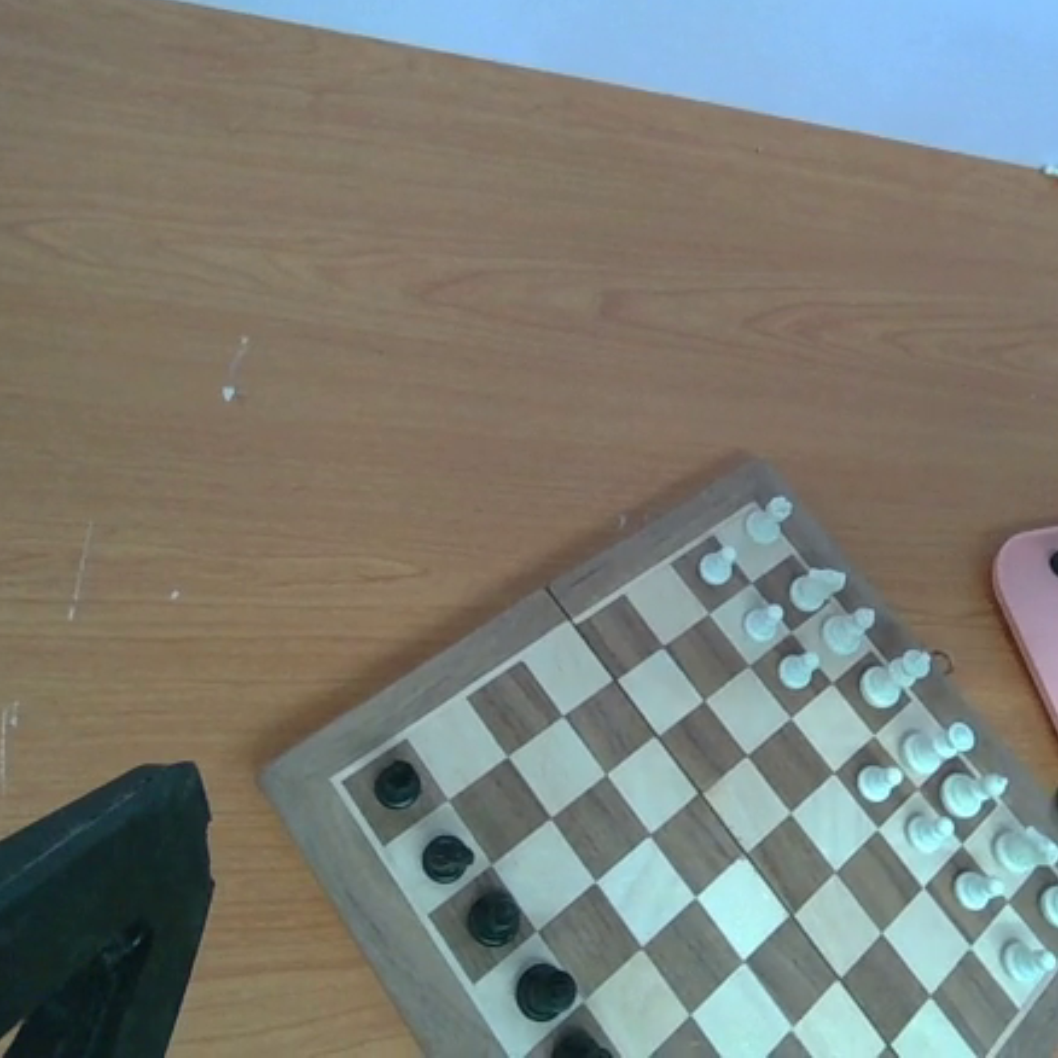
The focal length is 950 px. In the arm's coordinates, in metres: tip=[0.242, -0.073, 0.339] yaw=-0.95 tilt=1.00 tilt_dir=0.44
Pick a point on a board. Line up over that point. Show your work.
Board: at (672, 733)
Where the gripper would land: (420, 984)
Error right in the picture ≈ 0.097 m
Error up in the picture ≈ 0.101 m
Picture right, in the arm's axes = (cos(yaw), sin(yaw)) = (cos(-0.95), sin(-0.95)) = (0.582, -0.813)
Picture up, in the arm's axes = (-sin(yaw), cos(yaw)) = (0.813, 0.582)
Move = error right × picture right + error up × picture up = 0.097 × (0.582, -0.813) + 0.101 × (0.813, 0.582) = (0.139, -0.020) m
Goal = tip + move = (0.242, -0.073) + (0.139, -0.020) = (0.381, -0.093) m
Length of the move = √(0.139² + (-0.020)²) = 0.140 m
Lined up to begin with (within 0.02 m)? 0.140 ≥ 0.02, so no
